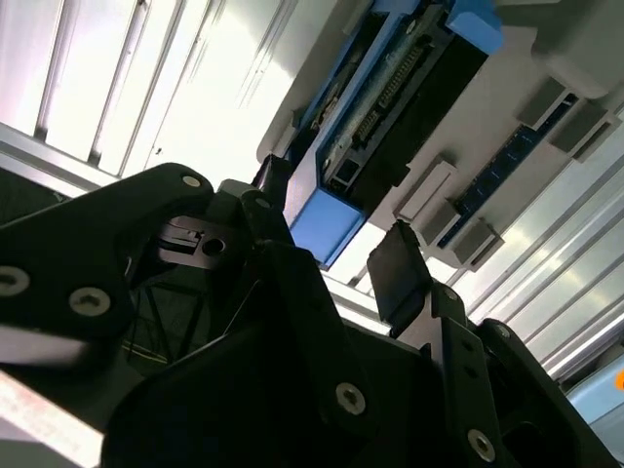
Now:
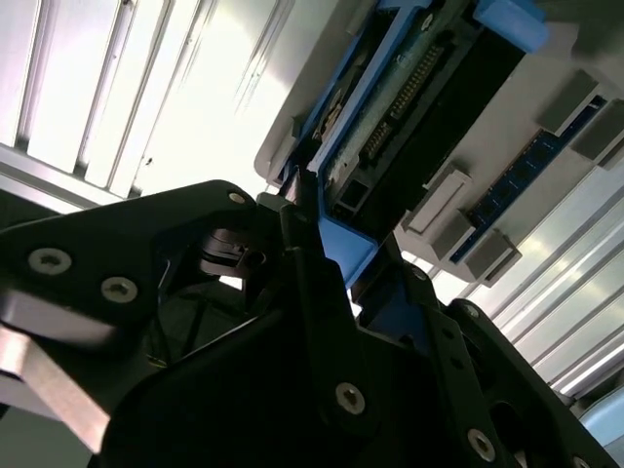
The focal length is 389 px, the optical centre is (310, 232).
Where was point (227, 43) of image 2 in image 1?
[233, 42]
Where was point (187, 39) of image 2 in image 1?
[197, 38]
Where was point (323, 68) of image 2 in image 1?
[321, 66]
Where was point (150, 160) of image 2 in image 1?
[160, 150]
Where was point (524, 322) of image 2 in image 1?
[508, 308]
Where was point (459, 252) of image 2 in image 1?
[446, 237]
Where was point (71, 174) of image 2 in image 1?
[86, 162]
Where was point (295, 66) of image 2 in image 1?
[296, 64]
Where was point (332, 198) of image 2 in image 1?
[329, 174]
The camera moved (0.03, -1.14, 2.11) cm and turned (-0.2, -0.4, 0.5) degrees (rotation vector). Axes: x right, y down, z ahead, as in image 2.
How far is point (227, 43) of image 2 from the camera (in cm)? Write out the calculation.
Match in image 1: (233, 42)
Lens distortion: small
With the camera's turn undone = (233, 42) rotated by (0.2, 0.4, -0.5) degrees = (234, 41)
Shift in x = 234 - 227 = 7 px, too small to triangulate
Estimated depth: about 23.5 cm
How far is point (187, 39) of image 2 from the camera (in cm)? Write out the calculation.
Match in image 1: (197, 38)
Lens distortion: small
With the camera's turn undone = (197, 38) rotated by (0.2, 0.4, -0.5) degrees = (198, 38)
Shift in x = 198 - 187 = 11 px
Pixels from centre = 198 - 310 = -112 px
Depth = (focal length * move right - pixels from centre * move ahead) / shift = (389 * 0.03 - (-112) * 2.11) / 11 = (11.67 - (-236.32)) / 11 = 247.99 / 11 = 22.5 cm
